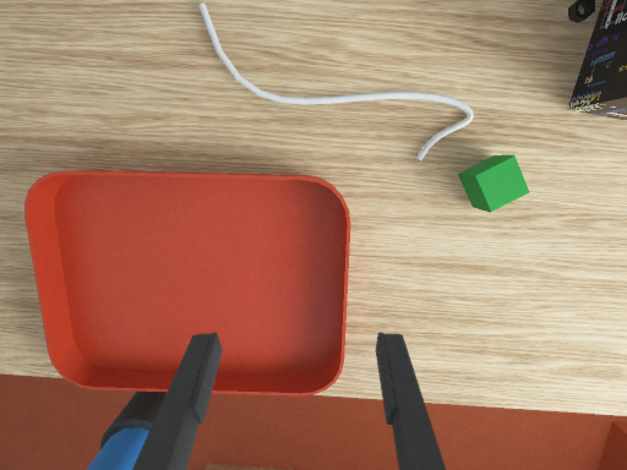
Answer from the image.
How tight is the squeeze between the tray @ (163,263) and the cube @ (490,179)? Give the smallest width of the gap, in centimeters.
11.1

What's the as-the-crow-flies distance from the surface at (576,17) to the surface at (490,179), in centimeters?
15.7

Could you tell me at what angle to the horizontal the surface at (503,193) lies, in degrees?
0

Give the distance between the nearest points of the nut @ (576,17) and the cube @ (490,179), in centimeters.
12.7

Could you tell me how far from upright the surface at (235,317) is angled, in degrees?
90

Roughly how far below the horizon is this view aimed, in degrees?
77

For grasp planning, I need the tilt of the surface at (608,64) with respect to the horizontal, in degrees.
90

